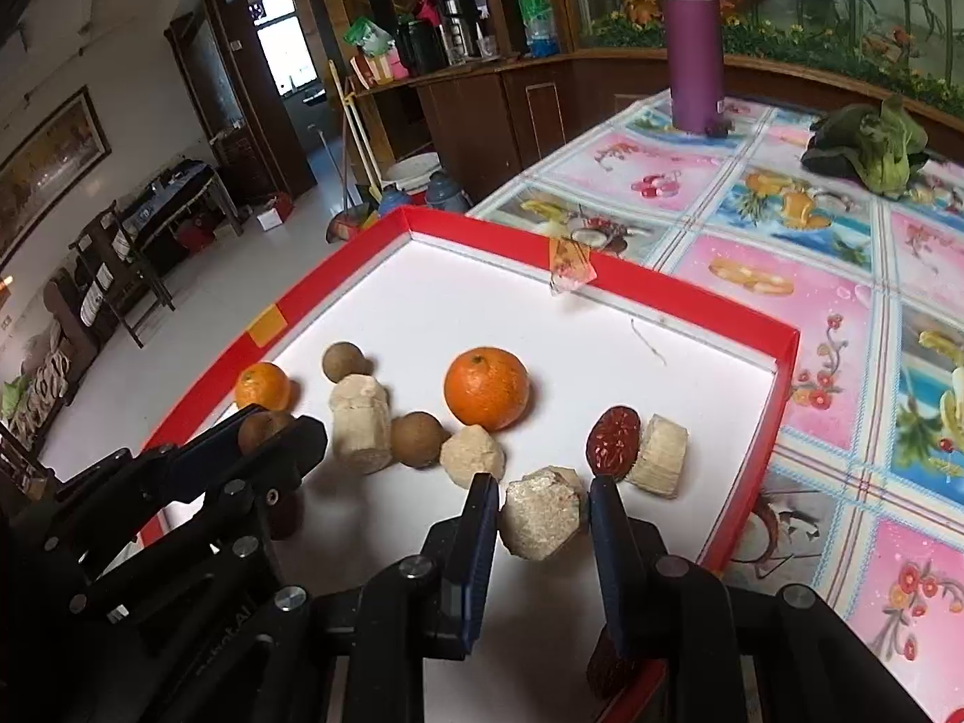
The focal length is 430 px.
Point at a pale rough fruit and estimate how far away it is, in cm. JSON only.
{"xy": [469, 452], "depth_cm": 15.0}
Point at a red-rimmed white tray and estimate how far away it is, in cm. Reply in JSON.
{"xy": [427, 284], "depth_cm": 24.3}
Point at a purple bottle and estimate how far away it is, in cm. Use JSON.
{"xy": [699, 41], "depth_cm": 30.3}
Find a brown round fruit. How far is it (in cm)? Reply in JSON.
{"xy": [419, 437], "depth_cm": 15.3}
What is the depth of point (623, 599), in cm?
6.9
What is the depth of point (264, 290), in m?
1.839
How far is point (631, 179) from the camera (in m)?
0.319
